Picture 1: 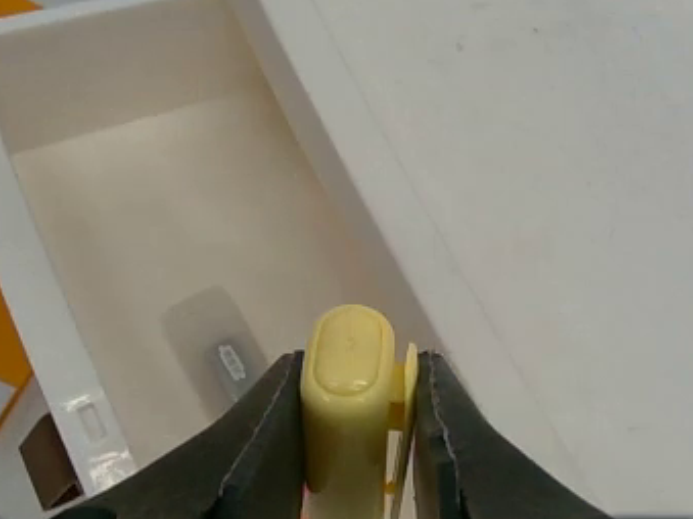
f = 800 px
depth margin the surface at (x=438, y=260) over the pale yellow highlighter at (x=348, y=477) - 0.083 m
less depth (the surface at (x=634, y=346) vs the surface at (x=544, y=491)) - the surface at (x=544, y=491)
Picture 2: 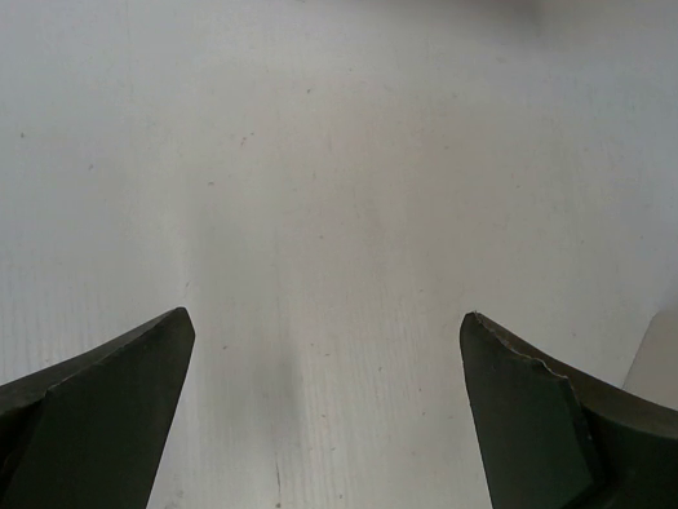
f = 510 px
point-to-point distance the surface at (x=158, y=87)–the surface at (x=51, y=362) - 0.166 m
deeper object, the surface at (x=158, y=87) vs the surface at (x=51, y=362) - the surface at (x=158, y=87)
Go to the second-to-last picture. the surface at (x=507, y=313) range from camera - 0.226 m
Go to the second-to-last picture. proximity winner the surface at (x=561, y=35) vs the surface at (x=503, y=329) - the surface at (x=503, y=329)
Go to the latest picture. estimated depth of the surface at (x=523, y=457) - 0.097 m
